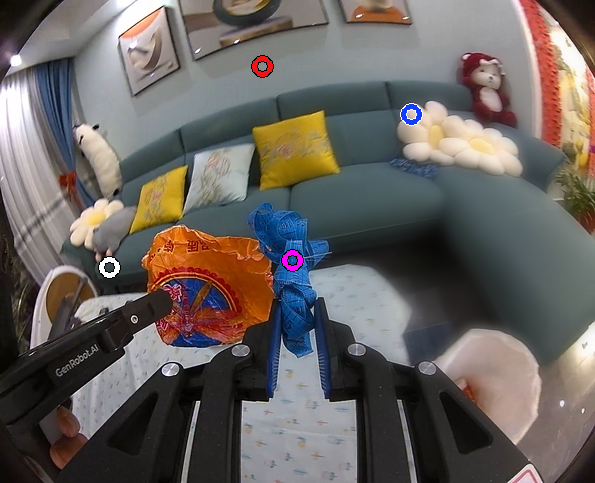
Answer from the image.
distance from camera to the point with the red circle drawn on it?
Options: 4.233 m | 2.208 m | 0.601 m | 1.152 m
1.152 m

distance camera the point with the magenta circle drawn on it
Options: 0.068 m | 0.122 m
0.122 m

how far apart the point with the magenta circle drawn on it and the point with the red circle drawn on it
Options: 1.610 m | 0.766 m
1.610 m

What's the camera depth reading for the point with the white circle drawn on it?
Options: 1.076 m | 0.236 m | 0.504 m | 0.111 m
1.076 m

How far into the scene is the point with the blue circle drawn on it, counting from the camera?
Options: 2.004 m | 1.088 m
1.088 m

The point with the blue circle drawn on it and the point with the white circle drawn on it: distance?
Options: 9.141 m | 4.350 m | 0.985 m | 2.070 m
2.070 m

